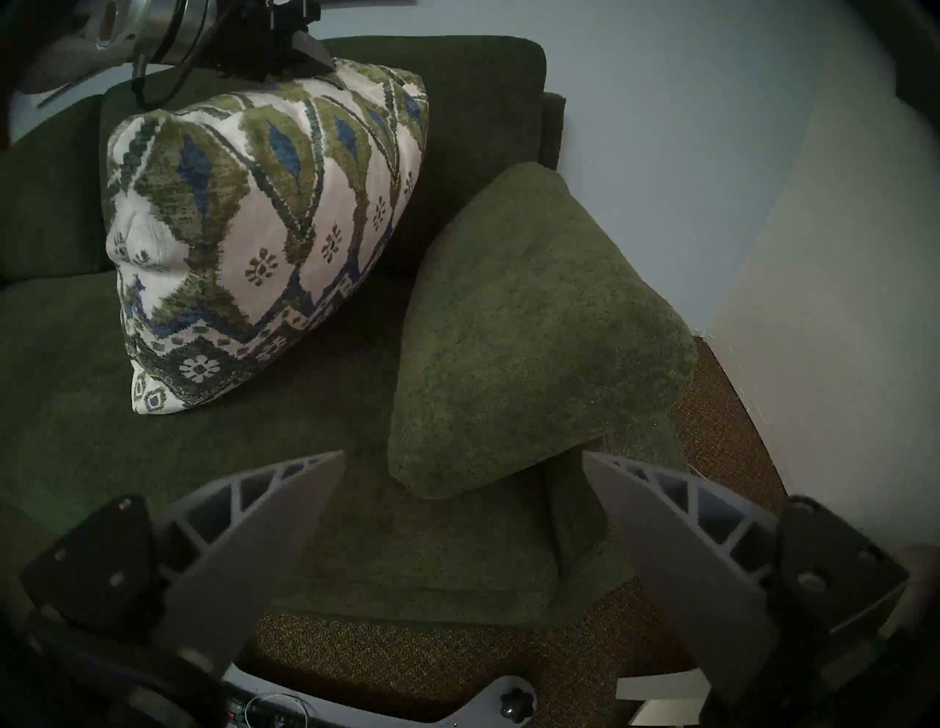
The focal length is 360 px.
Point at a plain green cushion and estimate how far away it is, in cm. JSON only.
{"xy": [537, 342], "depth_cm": 27.4}
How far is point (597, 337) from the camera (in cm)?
25.3
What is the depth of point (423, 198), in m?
0.641
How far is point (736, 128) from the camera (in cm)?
87.6
